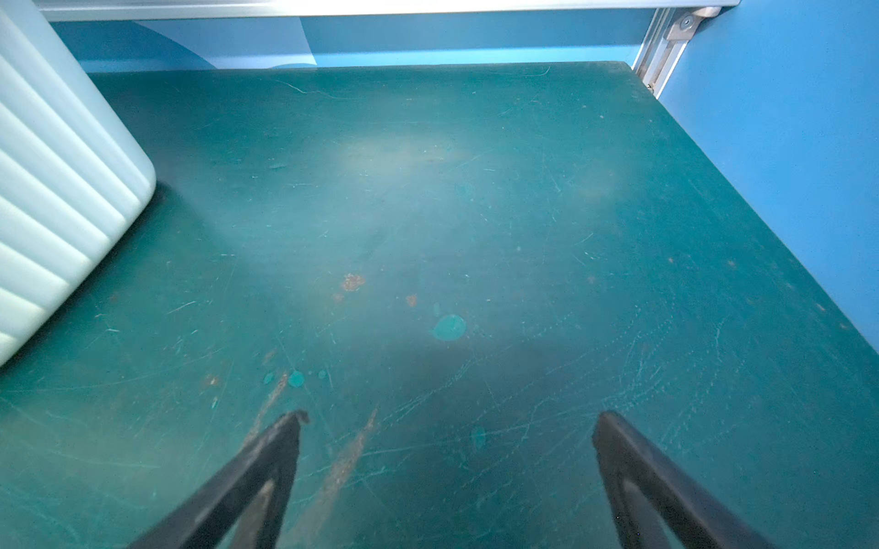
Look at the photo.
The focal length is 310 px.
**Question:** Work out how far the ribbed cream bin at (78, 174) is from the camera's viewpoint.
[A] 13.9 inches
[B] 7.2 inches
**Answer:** [B]

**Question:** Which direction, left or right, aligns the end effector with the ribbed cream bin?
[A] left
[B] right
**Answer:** [A]

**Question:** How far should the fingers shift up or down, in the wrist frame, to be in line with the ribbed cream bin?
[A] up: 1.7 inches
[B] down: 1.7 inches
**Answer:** [A]

